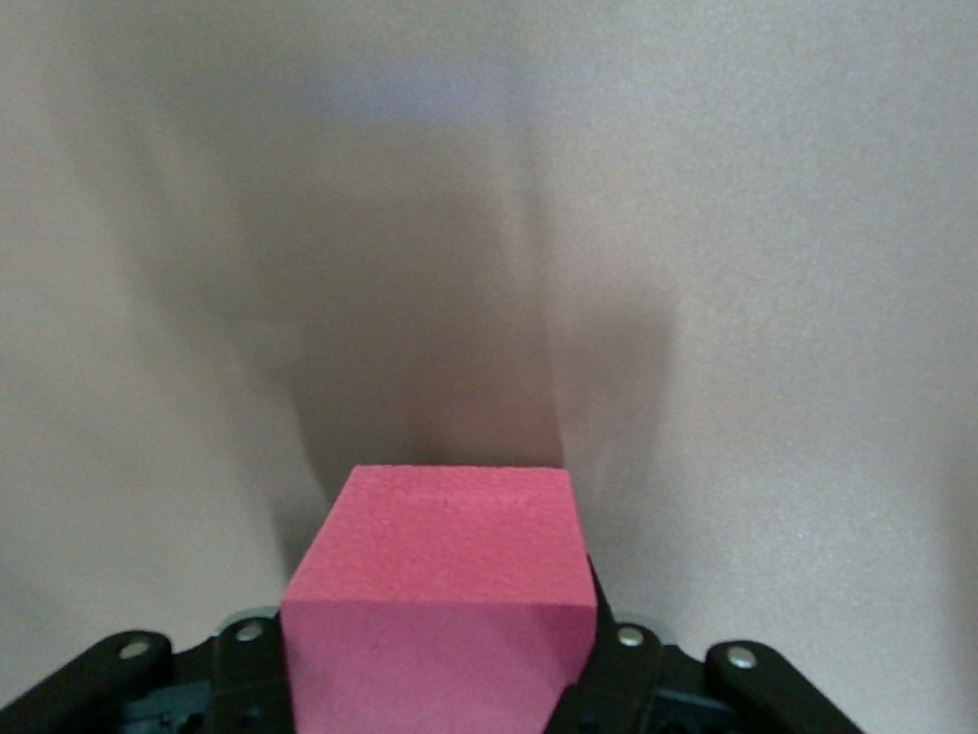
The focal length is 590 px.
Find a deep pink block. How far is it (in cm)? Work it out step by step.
Location: (439, 607)
Edge pixels: (283, 600), (595, 600)
Apparent size = 595 - 283 = 312 px
True size ≈ 5.6 cm
Distance = focal length * true size / apparent size = 590 * 5.6 / 312 = 10.6 cm
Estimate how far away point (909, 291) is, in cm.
13.3
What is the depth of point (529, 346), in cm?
15.4
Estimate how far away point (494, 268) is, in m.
0.148
